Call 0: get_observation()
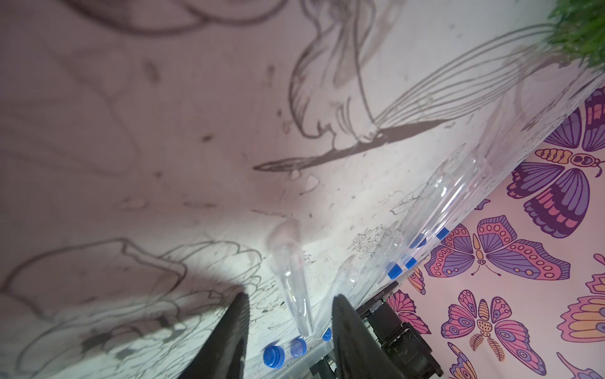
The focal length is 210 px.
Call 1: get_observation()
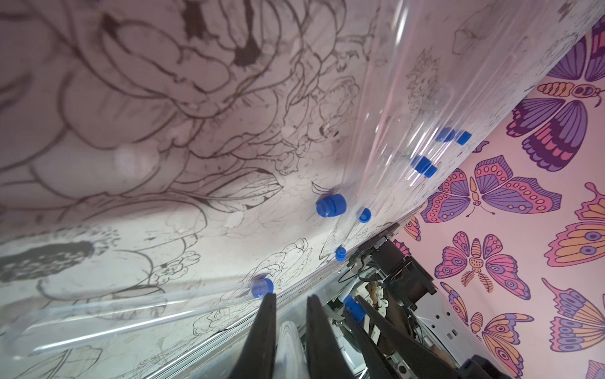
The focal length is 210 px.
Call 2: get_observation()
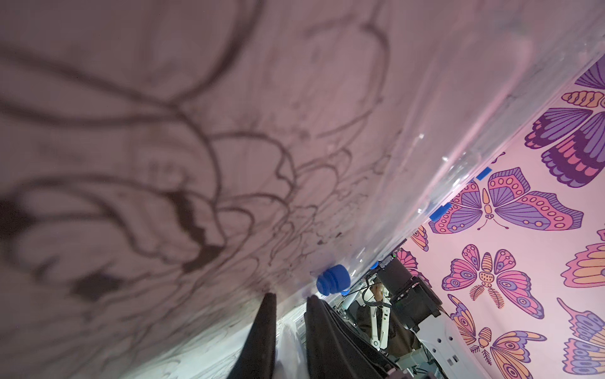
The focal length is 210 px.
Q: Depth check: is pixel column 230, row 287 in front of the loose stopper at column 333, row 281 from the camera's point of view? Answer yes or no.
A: Yes.
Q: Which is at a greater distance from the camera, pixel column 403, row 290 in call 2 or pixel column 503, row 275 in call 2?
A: pixel column 503, row 275 in call 2
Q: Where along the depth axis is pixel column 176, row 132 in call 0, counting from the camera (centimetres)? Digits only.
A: 3.8
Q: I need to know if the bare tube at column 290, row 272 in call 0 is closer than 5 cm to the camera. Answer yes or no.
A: No.
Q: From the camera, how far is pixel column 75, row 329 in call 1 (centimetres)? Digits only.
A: 9.3
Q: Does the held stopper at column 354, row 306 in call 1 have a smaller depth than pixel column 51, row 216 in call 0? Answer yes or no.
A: No.
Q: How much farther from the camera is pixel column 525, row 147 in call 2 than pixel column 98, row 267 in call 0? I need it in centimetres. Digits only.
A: 46.3
